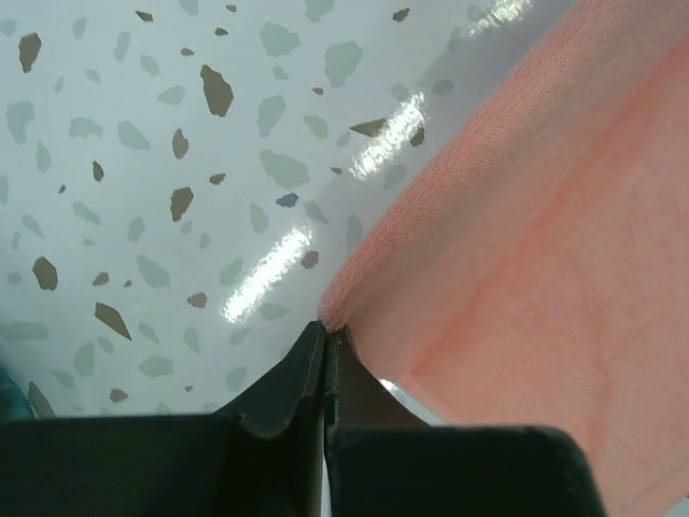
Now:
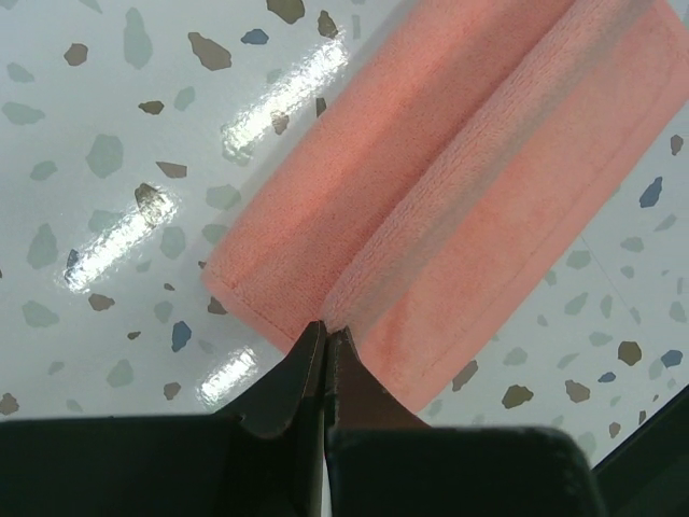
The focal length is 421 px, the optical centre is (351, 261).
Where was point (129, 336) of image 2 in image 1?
hidden
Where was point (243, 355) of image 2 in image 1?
hidden
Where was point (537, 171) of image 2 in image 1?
out of view
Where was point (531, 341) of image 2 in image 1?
out of view
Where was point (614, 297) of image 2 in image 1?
out of view
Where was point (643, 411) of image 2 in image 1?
out of view
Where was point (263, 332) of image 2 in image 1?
hidden
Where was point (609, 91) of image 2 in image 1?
out of view
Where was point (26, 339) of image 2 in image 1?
hidden
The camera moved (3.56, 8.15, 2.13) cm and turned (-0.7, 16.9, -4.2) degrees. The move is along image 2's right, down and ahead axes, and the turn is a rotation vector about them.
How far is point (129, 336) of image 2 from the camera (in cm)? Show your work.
Match in image 1: hidden, so can't triangulate
Estimated depth ≈ 20.3 cm
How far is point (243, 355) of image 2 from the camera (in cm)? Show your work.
Match in image 1: hidden, so can't triangulate
Estimated depth ≈ 21.5 cm
